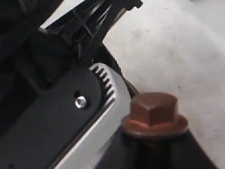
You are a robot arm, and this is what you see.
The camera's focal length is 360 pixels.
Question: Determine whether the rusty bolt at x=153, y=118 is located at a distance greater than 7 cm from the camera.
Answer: Yes

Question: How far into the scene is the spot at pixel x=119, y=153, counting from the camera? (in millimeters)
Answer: Approximately 97 mm.

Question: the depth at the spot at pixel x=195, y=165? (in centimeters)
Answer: 9.0 cm from the camera.

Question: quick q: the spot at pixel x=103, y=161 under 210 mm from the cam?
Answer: Yes

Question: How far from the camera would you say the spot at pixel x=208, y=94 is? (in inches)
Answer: Estimated at 11.5 in.

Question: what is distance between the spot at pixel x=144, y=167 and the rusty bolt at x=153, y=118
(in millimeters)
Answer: That's roughly 14 mm.

